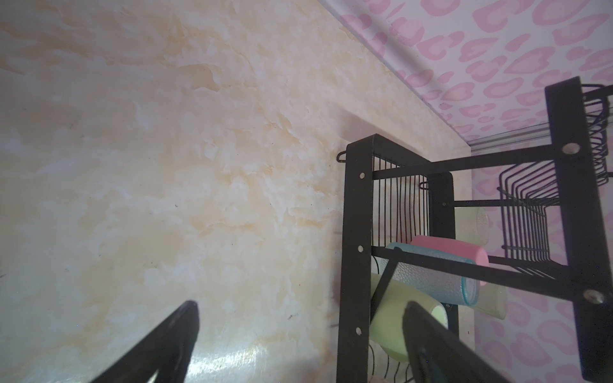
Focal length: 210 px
| distance camera to the spot at pixel [60, 367] (centimeters) | 17 |
| deeper of the spot at pixel [452, 251] and the spot at pixel [397, 72] | spot at pixel [397, 72] |
| depth order the spot at pixel [190, 296] vs the spot at pixel [80, 159] - farther | spot at pixel [190, 296] |
| extra depth of the spot at pixel [403, 139] over the spot at pixel [119, 185] (centimeters) | 29 |
| Euclidean the spot at pixel [190, 296]–the spot at pixel [403, 139] (centimeters) | 49 |
